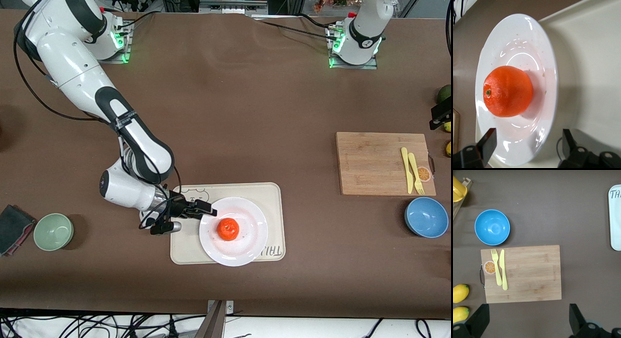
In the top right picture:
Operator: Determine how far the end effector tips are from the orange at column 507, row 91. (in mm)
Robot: About 58 mm from the orange at column 507, row 91.
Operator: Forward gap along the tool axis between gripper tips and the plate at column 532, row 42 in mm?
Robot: 34 mm from the fingertips.
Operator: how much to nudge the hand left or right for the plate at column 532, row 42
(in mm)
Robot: About 1 mm right.
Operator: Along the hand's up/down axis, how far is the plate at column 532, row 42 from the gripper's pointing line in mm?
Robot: Moving 114 mm up aligns it.
